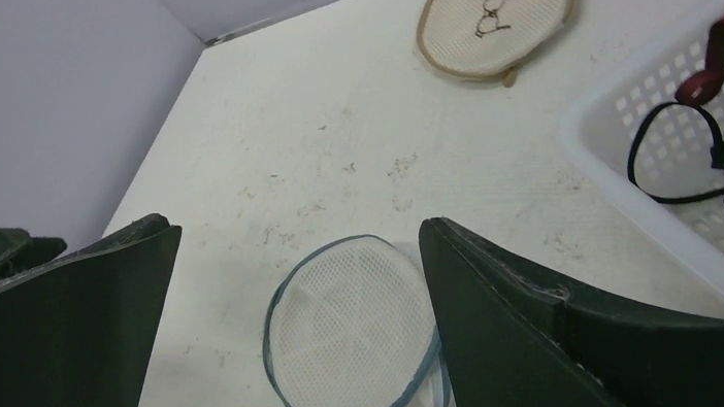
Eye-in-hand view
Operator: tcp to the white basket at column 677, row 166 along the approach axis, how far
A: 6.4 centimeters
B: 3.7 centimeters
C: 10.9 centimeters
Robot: C
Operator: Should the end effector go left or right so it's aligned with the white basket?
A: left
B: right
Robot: B
